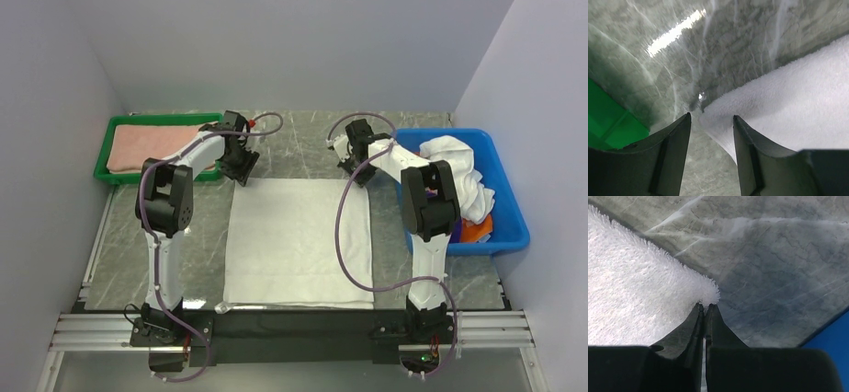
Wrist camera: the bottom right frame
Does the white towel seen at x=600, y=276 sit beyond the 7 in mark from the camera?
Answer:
No
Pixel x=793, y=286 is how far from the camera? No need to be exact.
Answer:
Around 6 in
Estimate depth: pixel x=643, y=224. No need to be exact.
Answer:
Around 4 in
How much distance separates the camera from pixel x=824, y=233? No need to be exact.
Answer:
Around 5 in
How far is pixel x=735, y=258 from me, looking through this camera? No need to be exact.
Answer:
Around 5 in
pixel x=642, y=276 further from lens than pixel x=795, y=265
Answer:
No
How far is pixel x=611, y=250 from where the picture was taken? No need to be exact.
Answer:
Around 5 in
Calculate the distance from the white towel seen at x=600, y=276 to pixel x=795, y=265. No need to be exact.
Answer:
Around 5 in
